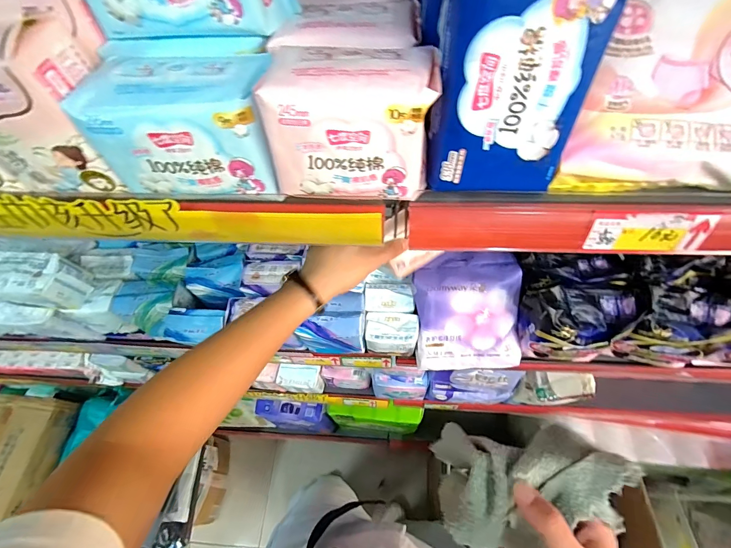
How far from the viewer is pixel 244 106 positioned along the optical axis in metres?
0.212

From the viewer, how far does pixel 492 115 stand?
208 millimetres

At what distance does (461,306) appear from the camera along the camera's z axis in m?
0.510

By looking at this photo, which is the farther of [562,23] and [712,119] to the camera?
[712,119]

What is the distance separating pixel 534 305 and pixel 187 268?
528 mm

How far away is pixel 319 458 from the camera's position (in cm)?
141.4

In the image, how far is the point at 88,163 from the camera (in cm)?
25.4

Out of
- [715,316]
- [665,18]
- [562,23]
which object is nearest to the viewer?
[562,23]

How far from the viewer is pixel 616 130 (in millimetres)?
232

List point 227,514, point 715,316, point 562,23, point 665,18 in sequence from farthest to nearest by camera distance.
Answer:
1. point 227,514
2. point 715,316
3. point 665,18
4. point 562,23

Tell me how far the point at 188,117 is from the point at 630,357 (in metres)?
0.652

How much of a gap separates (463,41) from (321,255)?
23.1 cm

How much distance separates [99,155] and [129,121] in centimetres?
5.3

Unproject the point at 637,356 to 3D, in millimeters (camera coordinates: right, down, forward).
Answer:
(413, 125, 524)

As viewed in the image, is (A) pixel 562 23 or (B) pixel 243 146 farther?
(B) pixel 243 146

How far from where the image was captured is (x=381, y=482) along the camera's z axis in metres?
1.355

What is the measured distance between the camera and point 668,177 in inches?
9.55

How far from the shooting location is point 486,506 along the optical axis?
0.290m

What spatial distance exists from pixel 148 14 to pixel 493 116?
0.241 meters

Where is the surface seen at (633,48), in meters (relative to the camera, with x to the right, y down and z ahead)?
(0.177, -0.149, 0.229)

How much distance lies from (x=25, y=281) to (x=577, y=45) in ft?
2.234

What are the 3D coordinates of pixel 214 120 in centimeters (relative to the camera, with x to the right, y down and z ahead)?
(-9.4, -9.5, 21.6)

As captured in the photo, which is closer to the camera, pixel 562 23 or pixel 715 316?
pixel 562 23
